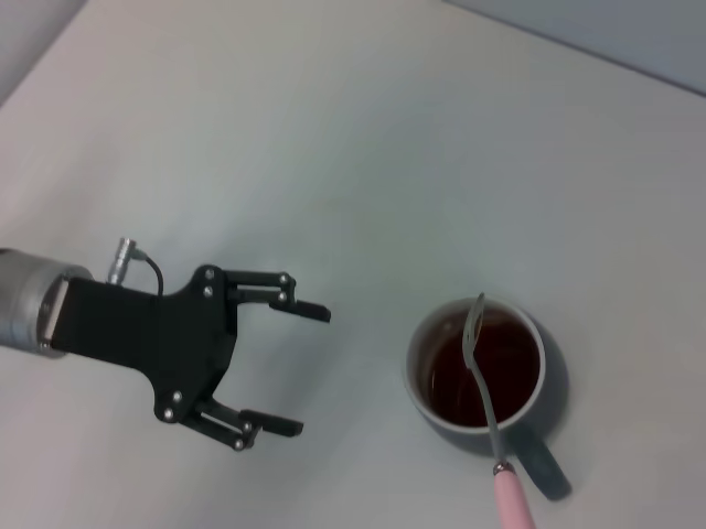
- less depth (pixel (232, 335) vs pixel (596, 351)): pixel (232, 335)
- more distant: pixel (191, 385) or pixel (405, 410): pixel (405, 410)
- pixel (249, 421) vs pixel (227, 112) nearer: pixel (249, 421)
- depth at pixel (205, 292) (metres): 0.358
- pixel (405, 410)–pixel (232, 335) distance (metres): 0.150
